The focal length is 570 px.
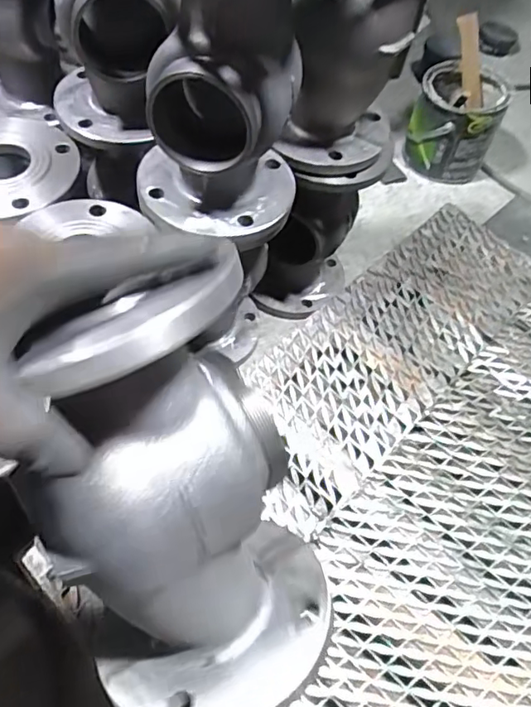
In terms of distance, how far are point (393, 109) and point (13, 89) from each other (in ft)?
3.428

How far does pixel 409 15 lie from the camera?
569mm

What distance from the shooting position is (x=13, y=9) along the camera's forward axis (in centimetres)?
66.0

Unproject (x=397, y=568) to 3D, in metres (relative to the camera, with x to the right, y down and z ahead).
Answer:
(0.118, 0.196, 0.539)

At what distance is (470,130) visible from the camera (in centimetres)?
107.9

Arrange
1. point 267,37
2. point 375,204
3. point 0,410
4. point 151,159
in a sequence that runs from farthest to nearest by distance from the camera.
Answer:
1. point 375,204
2. point 151,159
3. point 267,37
4. point 0,410

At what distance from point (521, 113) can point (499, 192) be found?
255 millimetres

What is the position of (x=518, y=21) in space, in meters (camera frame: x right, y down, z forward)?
(0.845, -1.121, 1.977)

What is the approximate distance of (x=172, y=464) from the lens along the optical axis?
1.000 ft

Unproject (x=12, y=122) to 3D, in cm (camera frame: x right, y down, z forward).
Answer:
(-32.1, -29.5, 69.2)

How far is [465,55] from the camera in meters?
1.060

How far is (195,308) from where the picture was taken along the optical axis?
0.255 meters

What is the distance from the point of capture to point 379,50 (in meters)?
0.587

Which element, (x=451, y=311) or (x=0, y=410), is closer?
(x=0, y=410)

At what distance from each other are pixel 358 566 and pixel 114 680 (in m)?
0.237

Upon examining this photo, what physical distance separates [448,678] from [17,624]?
1.465ft

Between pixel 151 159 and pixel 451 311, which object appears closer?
pixel 151 159

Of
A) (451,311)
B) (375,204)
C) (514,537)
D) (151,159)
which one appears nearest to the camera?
(514,537)

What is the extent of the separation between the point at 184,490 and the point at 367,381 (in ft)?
1.226

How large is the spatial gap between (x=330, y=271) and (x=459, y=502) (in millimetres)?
488

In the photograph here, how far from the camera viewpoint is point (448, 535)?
564mm

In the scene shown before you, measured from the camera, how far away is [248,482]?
0.331 meters

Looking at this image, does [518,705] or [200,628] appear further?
[518,705]
